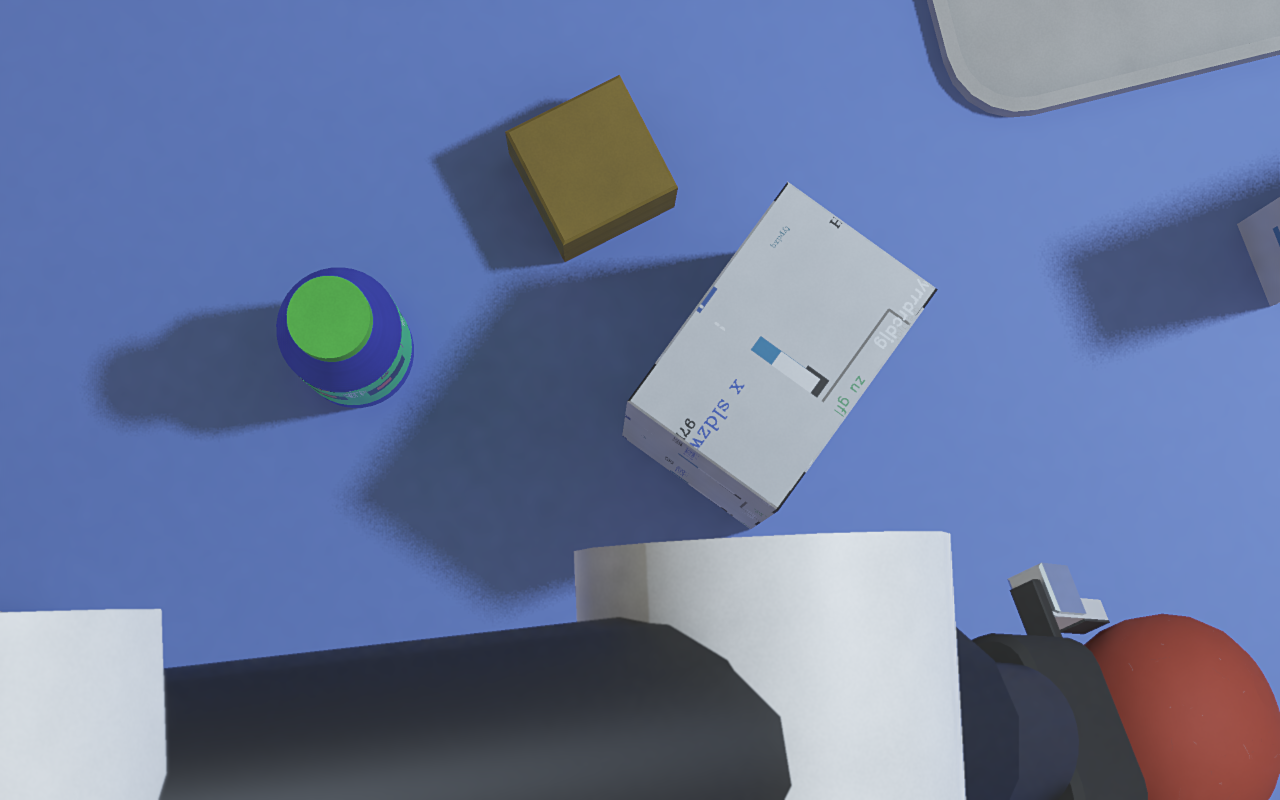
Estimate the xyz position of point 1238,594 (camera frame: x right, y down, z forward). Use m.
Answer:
(0.241, 0.078, 1.063)

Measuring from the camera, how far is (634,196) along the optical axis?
1.023 meters

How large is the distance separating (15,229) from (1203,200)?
19.03 inches

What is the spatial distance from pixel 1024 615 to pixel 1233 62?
324 mm

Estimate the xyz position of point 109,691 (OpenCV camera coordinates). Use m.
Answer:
(-0.101, 0.055, 0.500)

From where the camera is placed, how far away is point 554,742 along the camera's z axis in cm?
58.3

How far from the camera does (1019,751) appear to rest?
2.439 ft

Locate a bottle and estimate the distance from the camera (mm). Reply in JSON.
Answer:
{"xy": [345, 337], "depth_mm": 949}

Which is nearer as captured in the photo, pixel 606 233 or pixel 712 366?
pixel 712 366

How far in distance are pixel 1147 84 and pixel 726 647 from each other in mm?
516

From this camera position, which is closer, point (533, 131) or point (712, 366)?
point (712, 366)

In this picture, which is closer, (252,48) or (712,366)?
(712,366)

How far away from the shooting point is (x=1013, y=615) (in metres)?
1.061

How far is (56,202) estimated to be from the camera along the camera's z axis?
1069mm

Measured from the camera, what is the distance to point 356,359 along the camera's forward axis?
3.176ft

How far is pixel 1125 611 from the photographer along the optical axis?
1.062 metres

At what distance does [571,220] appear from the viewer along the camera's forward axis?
3.351 feet

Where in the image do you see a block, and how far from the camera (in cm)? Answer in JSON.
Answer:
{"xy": [592, 168], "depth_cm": 102.3}

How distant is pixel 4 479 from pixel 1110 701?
1.537ft
